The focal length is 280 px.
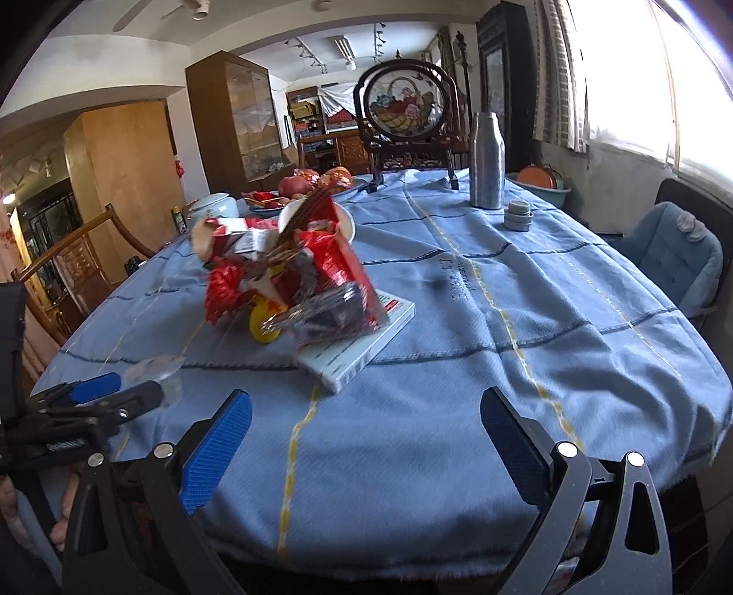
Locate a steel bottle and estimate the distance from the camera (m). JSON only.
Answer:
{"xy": [486, 160], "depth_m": 0.435}

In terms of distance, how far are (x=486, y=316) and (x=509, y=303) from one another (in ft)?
0.118

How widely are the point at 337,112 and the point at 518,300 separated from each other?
537.2 cm

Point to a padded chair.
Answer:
(678, 256)

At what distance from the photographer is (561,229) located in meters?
0.364

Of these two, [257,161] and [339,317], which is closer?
[339,317]

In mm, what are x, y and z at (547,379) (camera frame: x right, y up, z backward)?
(127, -48, -167)

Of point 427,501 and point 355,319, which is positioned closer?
point 427,501

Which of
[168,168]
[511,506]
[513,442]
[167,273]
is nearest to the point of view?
[513,442]

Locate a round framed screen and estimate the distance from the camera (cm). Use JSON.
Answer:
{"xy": [403, 110], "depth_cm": 56.8}

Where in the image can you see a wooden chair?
(78, 256)

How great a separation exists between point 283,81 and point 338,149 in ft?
13.140

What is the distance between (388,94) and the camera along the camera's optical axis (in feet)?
1.800

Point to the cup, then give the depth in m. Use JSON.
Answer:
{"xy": [156, 371], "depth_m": 0.175}

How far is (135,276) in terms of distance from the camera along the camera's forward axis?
0.456 m

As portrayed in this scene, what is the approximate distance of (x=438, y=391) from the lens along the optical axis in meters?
0.180

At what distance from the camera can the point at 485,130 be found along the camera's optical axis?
1.331ft

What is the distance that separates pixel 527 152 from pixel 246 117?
2.433 meters

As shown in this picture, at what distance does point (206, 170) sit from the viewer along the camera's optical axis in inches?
81.42

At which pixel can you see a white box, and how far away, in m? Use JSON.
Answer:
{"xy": [362, 343], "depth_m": 0.207}

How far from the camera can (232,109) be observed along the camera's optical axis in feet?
5.811

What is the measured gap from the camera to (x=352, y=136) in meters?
1.190

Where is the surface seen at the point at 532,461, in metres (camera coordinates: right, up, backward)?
(0.049, -0.044, -0.065)
